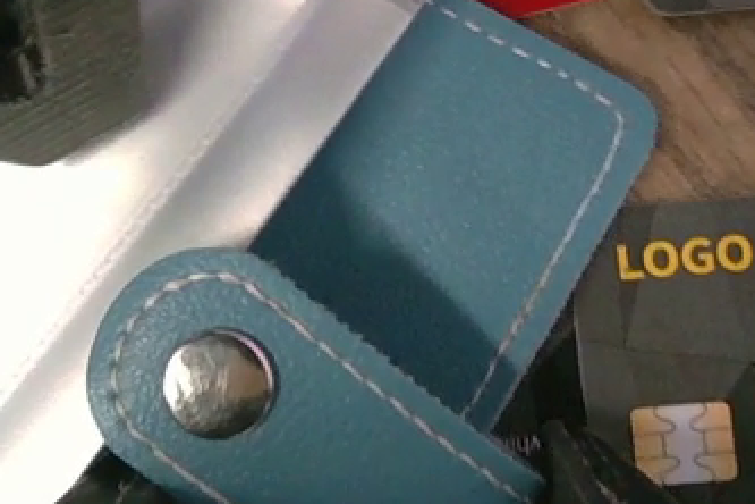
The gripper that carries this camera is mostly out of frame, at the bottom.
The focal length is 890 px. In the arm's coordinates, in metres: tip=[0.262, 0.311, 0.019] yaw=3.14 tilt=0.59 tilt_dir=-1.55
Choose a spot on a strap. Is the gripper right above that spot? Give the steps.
Strap: pixel (361, 493)
Where the gripper would land: (364, 485)
Offset right in the image: about 0.000 m
Offset up in the image: about 0.002 m
Image right, in the arm's axes = (cos(yaw), sin(yaw)) = (cos(3.14), sin(3.14)) = (-1.000, 0.002)
Image up, in the arm's axes = (-sin(yaw), cos(yaw)) = (-0.002, -1.000)
Move = offset right * image right + offset up * image up = 0.000 * (-1.000, 0.002) + 0.002 * (-0.002, -1.000) = (0.000, -0.002) m
New position = tip + move = (0.262, 0.311) + (0.000, -0.002) = (0.262, 0.309) m
Distance to move = sqrt(0.000^2 + (-0.002)^2) = 0.002 m
Lined up (within 0.02 m)? 0.002 < 0.02, so yes
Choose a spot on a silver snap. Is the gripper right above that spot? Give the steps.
Silver snap: pixel (221, 371)
Where the gripper would land: (364, 485)
Offset right in the image: about -0.012 m
Offset up in the image: about 0.013 m
Image right, in the arm's axes = (cos(yaw), sin(yaw)) = (cos(3.14), sin(3.14)) = (-1.000, 0.002)
Image up, in the arm's axes = (-sin(yaw), cos(yaw)) = (-0.002, -1.000)
Move = offset right * image right + offset up * image up = -0.012 * (-1.000, 0.002) + 0.013 * (-0.002, -1.000) = (0.012, -0.013) m
New position = tip + move = (0.262, 0.311) + (0.012, -0.013) = (0.274, 0.298) m
Distance to move = sqrt(0.012^2 + (-0.013)^2) = 0.018 m
Lined up (within 0.02 m)? 0.018 < 0.02, so yes
